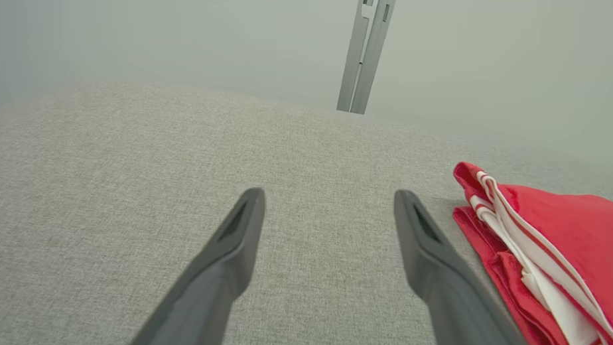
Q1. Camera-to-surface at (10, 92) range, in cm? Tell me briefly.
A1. About 82.6 centimeters from the camera.

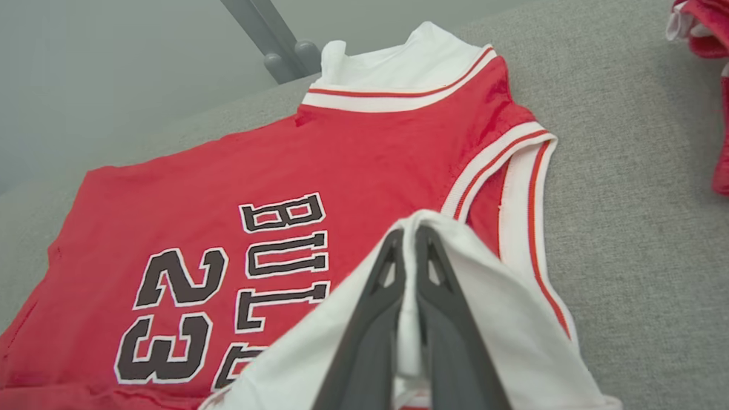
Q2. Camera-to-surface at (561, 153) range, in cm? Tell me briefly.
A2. About 19.7 centimeters from the camera.

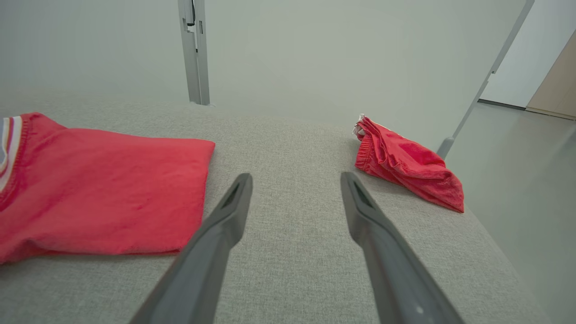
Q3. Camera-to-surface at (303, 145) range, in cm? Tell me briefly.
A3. About 37.9 centimeters from the camera.

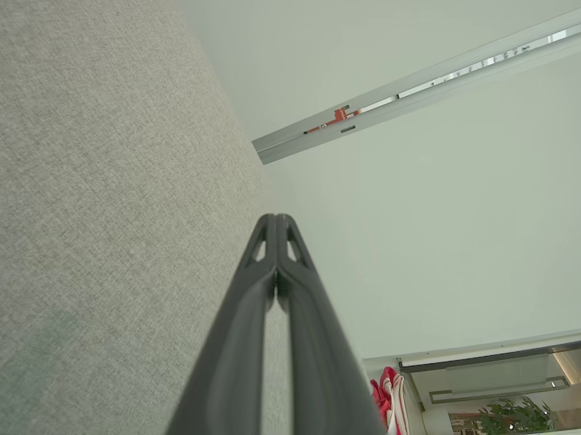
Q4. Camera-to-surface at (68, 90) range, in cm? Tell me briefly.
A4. About 16.0 centimeters from the camera.

